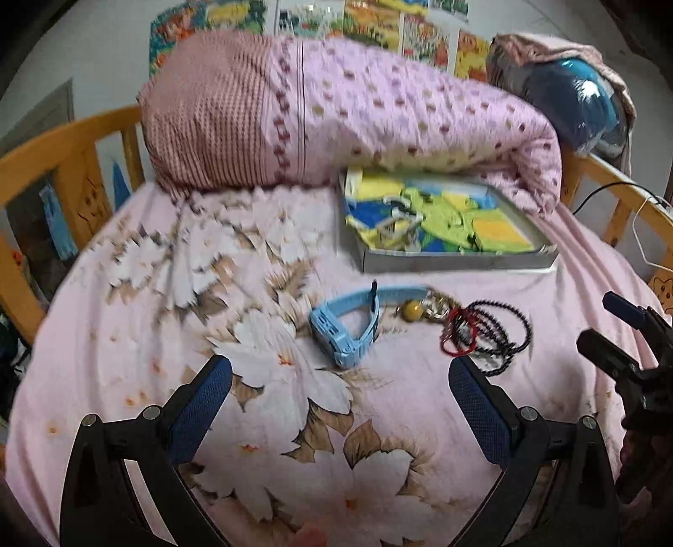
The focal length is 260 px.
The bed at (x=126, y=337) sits 18 cm from the camera.
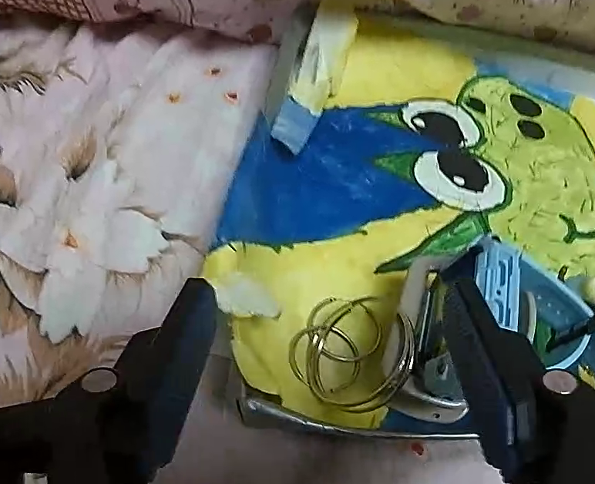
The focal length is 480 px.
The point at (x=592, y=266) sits 22 cm from the camera.
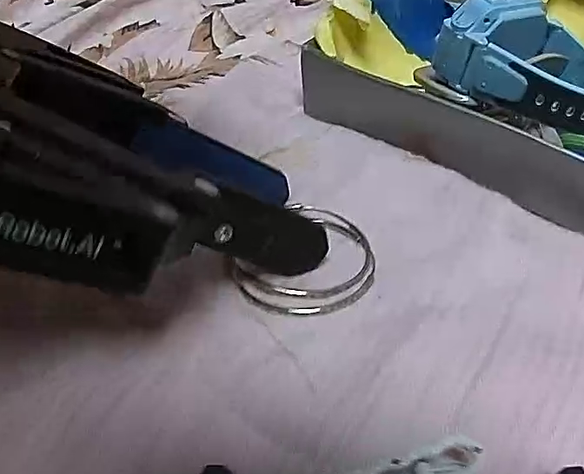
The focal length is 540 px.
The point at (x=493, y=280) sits 15 cm from the camera.
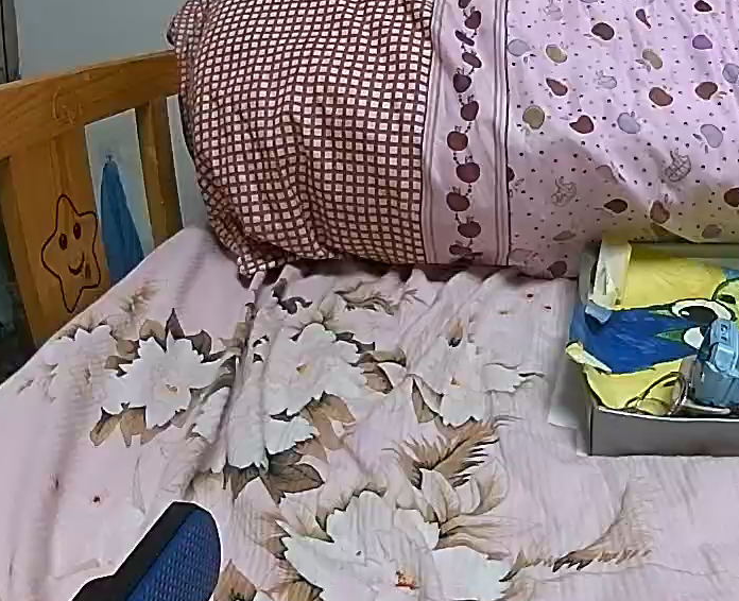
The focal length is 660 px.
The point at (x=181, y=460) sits 35 cm from the camera.
